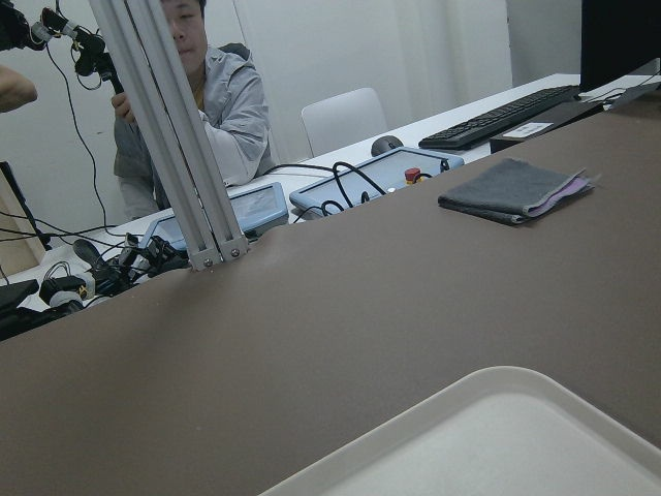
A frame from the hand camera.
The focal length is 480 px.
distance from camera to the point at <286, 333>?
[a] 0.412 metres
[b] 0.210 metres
[a]
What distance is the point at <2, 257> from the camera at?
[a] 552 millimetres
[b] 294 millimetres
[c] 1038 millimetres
[c]
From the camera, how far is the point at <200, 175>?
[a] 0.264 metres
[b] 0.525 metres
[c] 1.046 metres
[b]
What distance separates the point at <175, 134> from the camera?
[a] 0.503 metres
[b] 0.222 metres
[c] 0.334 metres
[a]
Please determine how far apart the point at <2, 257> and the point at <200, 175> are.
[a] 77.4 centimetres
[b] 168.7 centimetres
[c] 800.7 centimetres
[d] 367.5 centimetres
[a]
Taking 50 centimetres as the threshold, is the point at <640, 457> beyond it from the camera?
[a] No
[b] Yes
[a]
